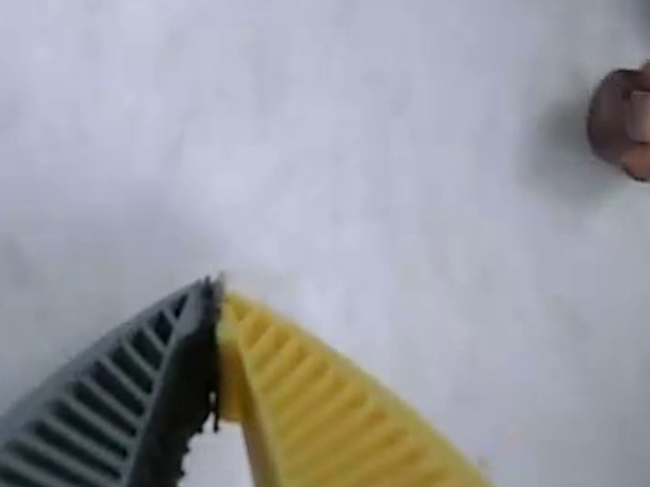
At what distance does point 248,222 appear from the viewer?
0.145 m

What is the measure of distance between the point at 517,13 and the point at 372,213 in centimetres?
4.5

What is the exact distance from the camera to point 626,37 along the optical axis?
151mm

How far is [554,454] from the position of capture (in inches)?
5.74

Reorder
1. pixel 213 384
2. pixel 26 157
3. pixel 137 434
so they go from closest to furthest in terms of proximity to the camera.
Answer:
pixel 137 434
pixel 213 384
pixel 26 157

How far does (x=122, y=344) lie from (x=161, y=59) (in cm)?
5.8

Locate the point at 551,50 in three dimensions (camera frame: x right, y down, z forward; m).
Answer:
(0.041, -0.035, 0.150)

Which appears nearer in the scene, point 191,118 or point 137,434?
point 137,434

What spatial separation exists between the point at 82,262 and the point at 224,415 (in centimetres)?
4.0

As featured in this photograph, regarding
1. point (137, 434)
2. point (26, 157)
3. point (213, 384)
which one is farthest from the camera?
point (26, 157)

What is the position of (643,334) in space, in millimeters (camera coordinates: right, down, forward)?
(54, 15, 148)

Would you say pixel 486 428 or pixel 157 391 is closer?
pixel 157 391

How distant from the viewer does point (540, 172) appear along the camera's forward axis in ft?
0.488

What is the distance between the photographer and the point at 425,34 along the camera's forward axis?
5.87 inches

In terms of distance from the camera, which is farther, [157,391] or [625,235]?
[625,235]

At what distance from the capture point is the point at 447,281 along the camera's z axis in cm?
14.6

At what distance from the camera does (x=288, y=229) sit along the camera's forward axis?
0.476 ft

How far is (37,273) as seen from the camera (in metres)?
0.142

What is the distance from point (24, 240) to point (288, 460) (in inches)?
2.74

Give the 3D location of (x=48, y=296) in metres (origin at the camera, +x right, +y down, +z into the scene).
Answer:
(-0.047, 0.009, 0.141)

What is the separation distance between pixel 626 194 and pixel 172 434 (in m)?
0.090

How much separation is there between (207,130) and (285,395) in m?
0.056

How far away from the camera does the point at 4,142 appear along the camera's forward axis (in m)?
0.143
